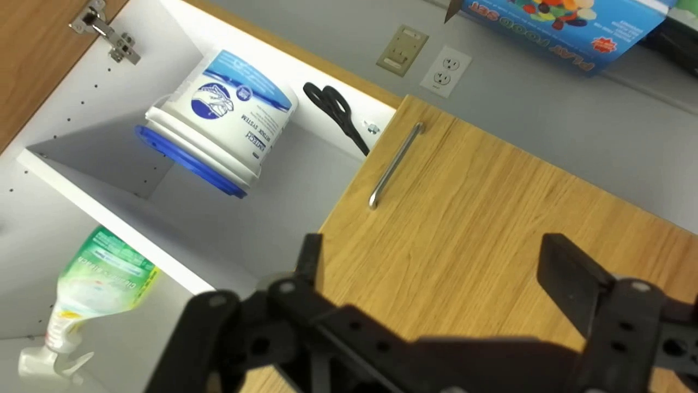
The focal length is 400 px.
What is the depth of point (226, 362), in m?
0.102
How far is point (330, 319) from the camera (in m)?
0.094
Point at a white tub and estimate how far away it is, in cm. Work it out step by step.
Location: (228, 114)
Opposite edges: (179, 87), (272, 146)
Size in the image = √((272 − 179)² + (146 − 87)²) = 110 px
Physical size ≈ 16.2 cm
Depth = focal length × physical size ÷ size in the image = 400 × 16.2 ÷ 110 = 58.9 cm
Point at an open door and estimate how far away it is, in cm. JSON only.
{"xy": [43, 48], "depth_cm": 51.7}
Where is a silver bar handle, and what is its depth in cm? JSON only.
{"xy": [393, 165], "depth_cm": 40.8}
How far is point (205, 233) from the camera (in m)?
0.807
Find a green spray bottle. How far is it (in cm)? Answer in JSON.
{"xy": [106, 273], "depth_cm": 57.3}
